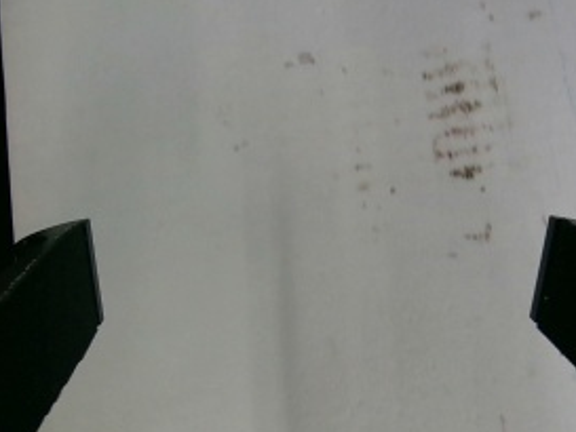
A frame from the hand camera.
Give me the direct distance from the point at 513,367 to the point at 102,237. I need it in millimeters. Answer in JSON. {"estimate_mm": 220}
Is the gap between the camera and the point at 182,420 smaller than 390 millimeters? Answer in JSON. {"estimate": true}
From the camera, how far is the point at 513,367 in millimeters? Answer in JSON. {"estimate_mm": 238}
